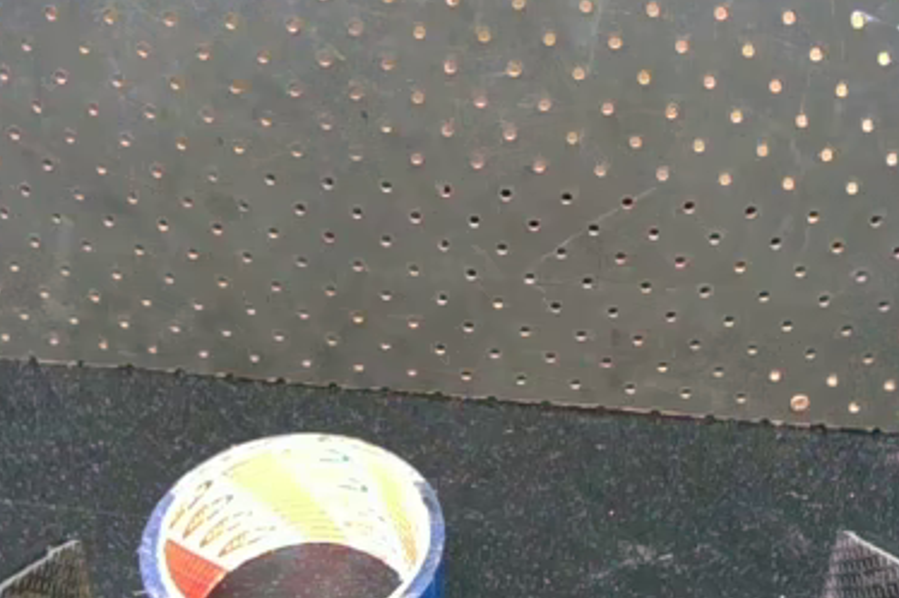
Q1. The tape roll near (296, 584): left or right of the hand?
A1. left

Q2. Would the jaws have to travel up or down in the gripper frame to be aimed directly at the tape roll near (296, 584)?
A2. down

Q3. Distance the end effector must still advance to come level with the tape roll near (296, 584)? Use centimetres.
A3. 12.6 cm

